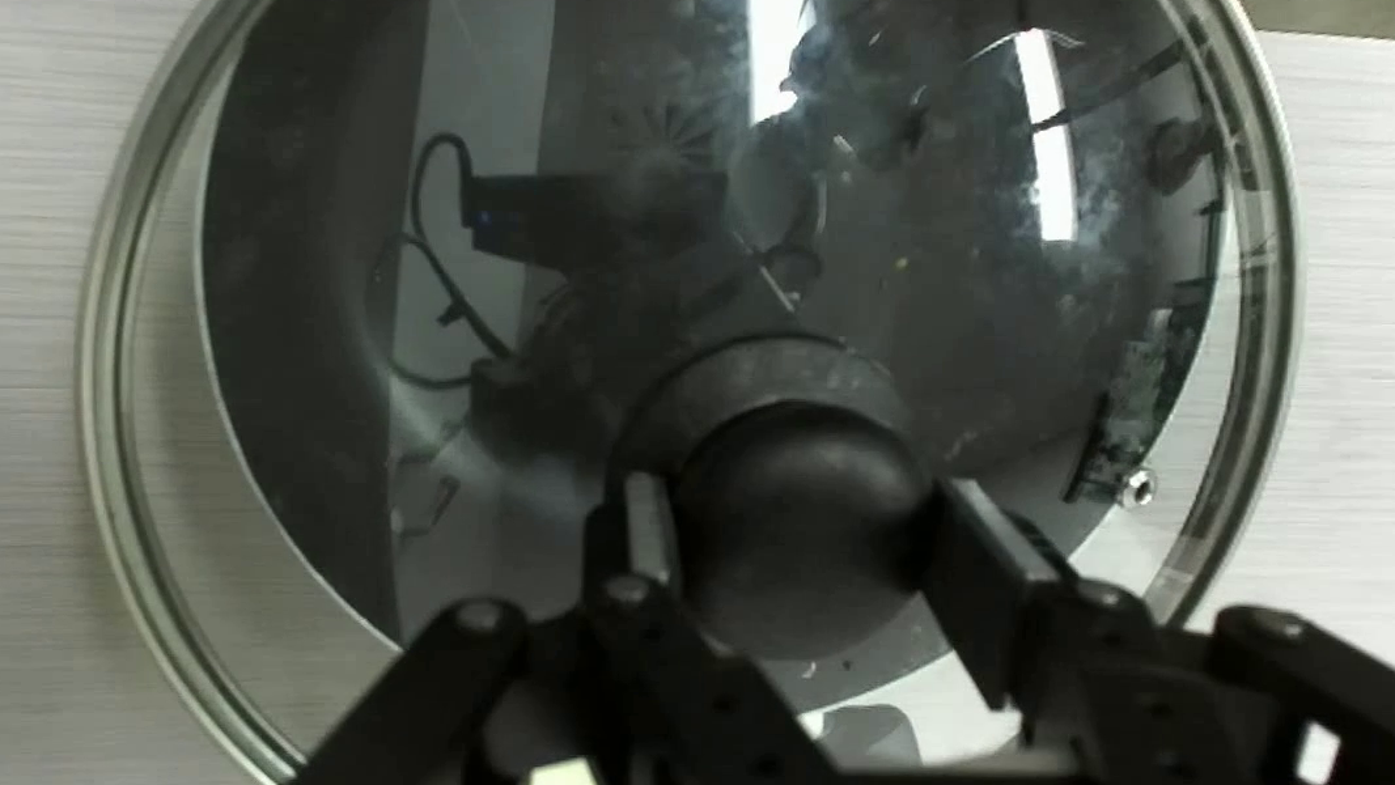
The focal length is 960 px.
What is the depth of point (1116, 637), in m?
0.118
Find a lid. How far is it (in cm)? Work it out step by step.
Location: (504, 177)
Edge pixels: (84, 371), (1289, 371)
Size in the image = 1289 - 84 = 1205 px
True size: about 25.9 cm
Distance = focal length * true size / size in the image = 960 * 25.9 / 1205 = 20.6 cm
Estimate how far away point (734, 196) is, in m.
0.194
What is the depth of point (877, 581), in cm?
16.0
